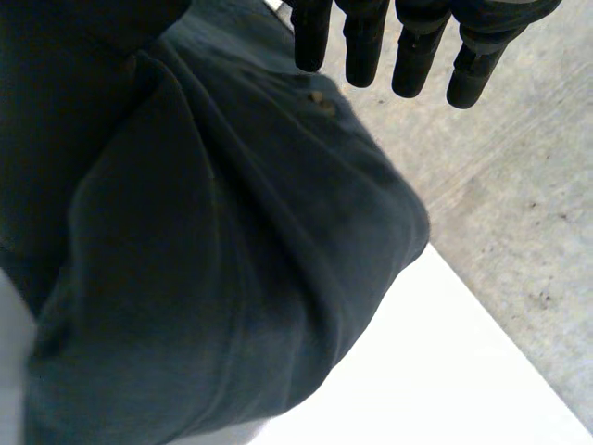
[request] So which is further, point column 526, row 353 or point column 430, row 213?
[reply] Point column 430, row 213.
[request] Estimate the camera's range to point column 397, row 127. No need to be exact.
[reply] 66 cm.
[request] What's the distance to point column 548, row 52 from the camera position? No need to be exact.
[reply] 54 cm.
[request] Depth estimate for point column 578, row 281, please. No need to be exact.
[reply] 50 cm.
